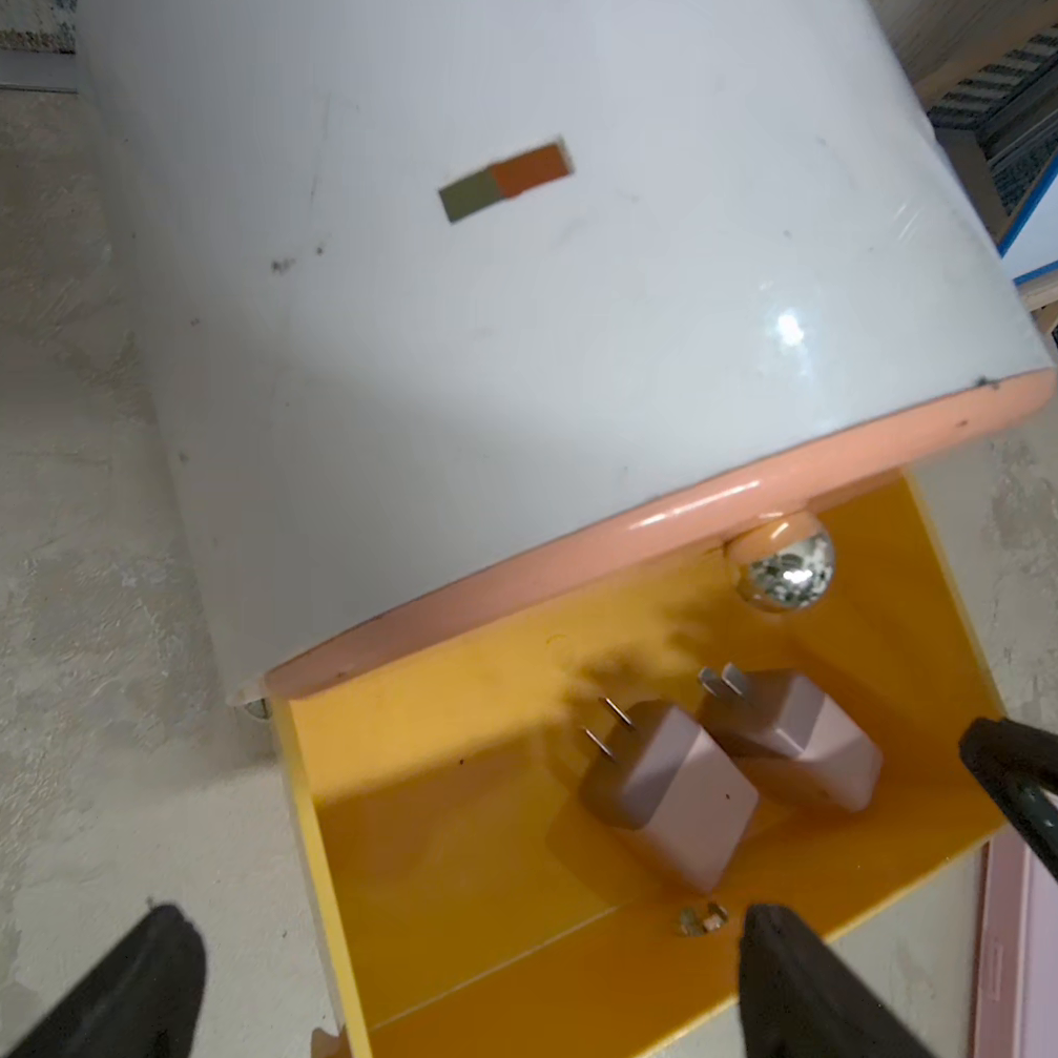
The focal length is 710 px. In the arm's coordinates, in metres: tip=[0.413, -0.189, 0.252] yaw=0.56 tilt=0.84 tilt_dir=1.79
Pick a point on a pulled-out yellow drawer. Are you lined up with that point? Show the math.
Pulled-out yellow drawer: at (514, 963)
Where the gripper would land, going straight down: (327, 855)
Error right in the image ≈ 0.060 m
Error up in the image ≈ -0.032 m
Image right, in the arm's axes = (cos(yaw), sin(yaw)) = (cos(0.56), sin(0.56)) = (0.847, 0.531)
Image up, in the arm's axes = (-sin(yaw), cos(yaw)) = (-0.531, 0.847)
Move = error right · image right + error up · image up = 0.060 · (0.847, 0.531) + (-0.032) · (-0.531, 0.847) = (0.068, 0.005) m
Goal = tip + move = (0.413, -0.189) + (0.068, 0.005) = (0.481, -0.184) m
Length of the move = √(0.068² + 0.005²) = 0.068 m
Lined up (within 0.02 m)? 0.068 ≥ 0.02, so no
